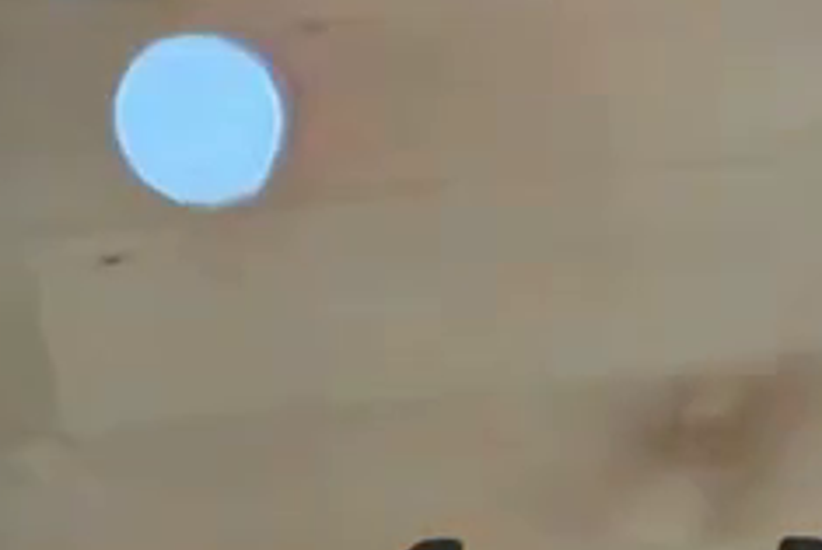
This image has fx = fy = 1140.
How about the white cap at (197, 92), does it exceed 12 millimeters across?
Yes.

Guess how far the white cap at (197, 92) is from the lens.
Somewhere near 181 millimeters.

